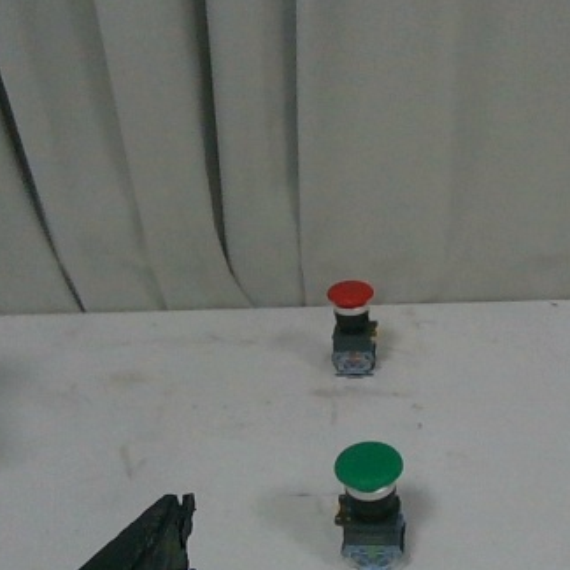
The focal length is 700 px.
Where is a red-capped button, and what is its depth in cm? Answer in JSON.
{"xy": [349, 293], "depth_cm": 56.8}
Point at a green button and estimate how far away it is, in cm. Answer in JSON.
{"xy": [365, 465], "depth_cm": 38.4}
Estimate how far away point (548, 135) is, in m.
0.59
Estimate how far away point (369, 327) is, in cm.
58.1
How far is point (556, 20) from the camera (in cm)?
53.5
